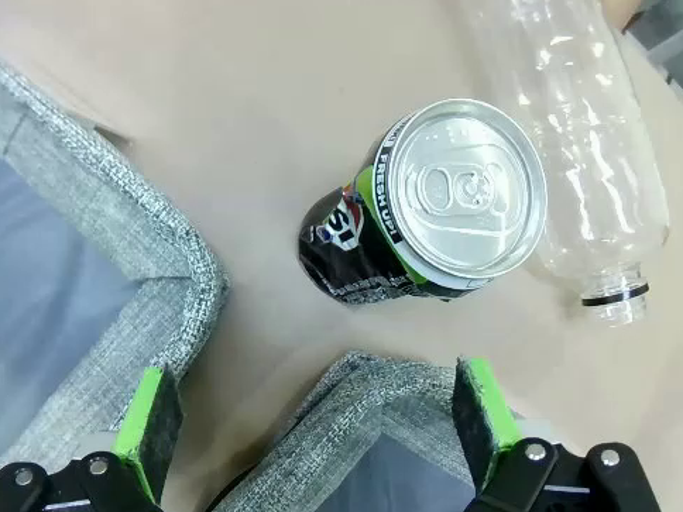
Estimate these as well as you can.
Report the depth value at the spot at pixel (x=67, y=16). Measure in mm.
245 millimetres

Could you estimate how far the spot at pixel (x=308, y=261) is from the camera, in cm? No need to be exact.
25 centimetres

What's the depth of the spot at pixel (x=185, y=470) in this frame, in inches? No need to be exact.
9 inches

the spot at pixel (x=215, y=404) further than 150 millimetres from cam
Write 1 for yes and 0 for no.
1

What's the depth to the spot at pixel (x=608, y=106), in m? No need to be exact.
0.30 metres

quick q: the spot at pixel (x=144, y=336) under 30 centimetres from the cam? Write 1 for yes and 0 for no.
1

